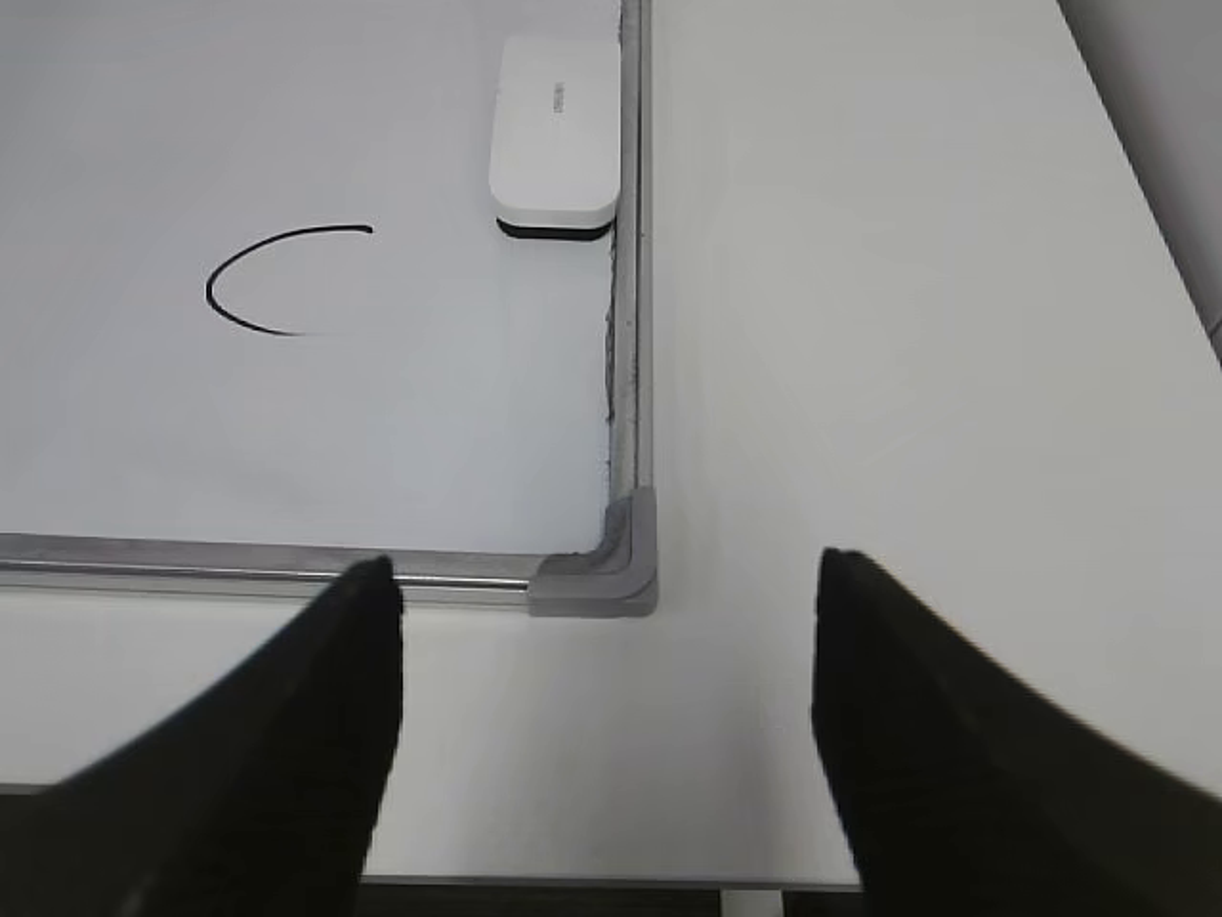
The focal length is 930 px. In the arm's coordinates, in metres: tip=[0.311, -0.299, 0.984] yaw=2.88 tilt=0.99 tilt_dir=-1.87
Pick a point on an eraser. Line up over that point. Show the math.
Eraser: pixel (556, 130)
Where the gripper would land: (563, 858)
Gap right in the image ≈ -0.006 m
Gap up in the image ≈ 0.318 m
Image right, in the arm's axes = (cos(yaw), sin(yaw)) = (cos(2.88), sin(2.88)) = (-0.966, 0.259)
Image up, in the arm's axes = (-sin(yaw), cos(yaw)) = (-0.259, -0.966)
Move = gap right × image right + gap up × image up = -0.006 × (-0.966, 0.259) + 0.318 × (-0.259, -0.966) = (-0.077, -0.309) m
Target = tip + move = (0.311, -0.299) + (-0.077, -0.309) = (0.234, -0.608) m
Length of the move = √((-0.077)² + (-0.309)²) = 0.318 m
Lined up before moving (within 0.02 m)? 0.318 ≥ 0.02, so no
